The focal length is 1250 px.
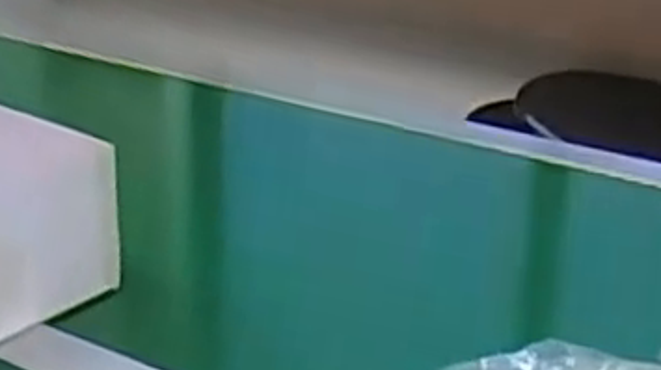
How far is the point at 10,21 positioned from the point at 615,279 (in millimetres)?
1393

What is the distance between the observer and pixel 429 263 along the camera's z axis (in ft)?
4.018

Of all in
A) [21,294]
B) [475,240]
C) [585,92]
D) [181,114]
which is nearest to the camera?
[21,294]

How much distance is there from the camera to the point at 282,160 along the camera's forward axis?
1.272m

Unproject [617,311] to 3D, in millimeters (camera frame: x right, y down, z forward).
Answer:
(232, 103, 1040)

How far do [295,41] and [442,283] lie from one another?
1.413 metres

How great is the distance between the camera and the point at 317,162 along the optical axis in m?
1.258

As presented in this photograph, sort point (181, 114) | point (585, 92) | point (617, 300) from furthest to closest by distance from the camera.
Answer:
point (181, 114)
point (585, 92)
point (617, 300)

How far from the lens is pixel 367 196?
1.245m

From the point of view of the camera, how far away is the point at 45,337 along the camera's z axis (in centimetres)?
71.1

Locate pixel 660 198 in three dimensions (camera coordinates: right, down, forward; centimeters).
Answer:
(25.6, 1.0, 100.4)

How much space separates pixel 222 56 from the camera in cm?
253.3

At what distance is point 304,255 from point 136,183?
1022 millimetres

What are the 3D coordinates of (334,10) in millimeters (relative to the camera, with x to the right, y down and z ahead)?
(7, -353, 2537)

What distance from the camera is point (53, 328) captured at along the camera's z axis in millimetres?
717

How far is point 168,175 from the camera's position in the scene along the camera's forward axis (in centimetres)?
235.5

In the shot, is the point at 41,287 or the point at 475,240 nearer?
the point at 41,287

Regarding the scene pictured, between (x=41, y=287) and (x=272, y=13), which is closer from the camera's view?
(x=41, y=287)

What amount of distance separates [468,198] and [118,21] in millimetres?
1386

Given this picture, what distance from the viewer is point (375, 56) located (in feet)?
8.507

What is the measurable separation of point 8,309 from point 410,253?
60.3cm

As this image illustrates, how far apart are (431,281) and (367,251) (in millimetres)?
76
